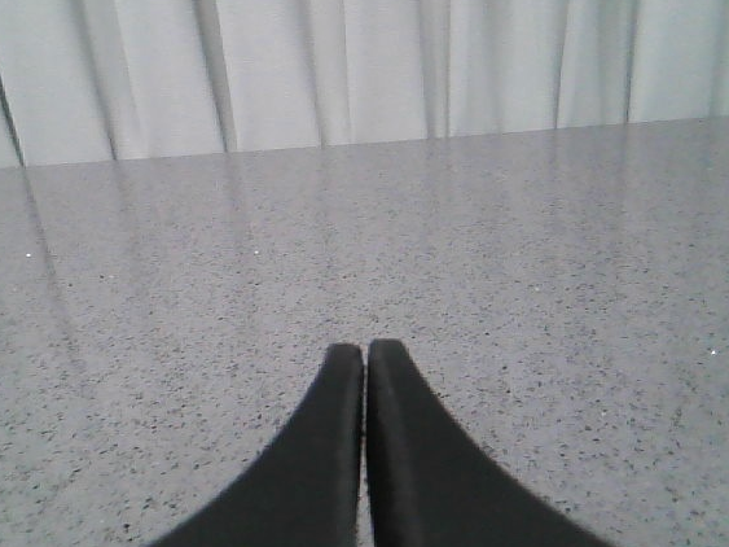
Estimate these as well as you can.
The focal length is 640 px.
* **camera range to the counter at (545, 275):** 0.416 meters.
* **distance from the counter at (545, 275) to the spot at (45, 170):** 0.586 meters.
* **lens-to-spot at (88, 529) distance:** 0.254 meters.
* **the spot at (253, 450)/the spot at (45, 170) closer to camera:** The spot at (253, 450).
* **closest to lens, the spot at (578, 223) or the spot at (219, 93):** The spot at (578, 223).
* **the spot at (88, 529) → the spot at (578, 223) length:** 0.385 meters.
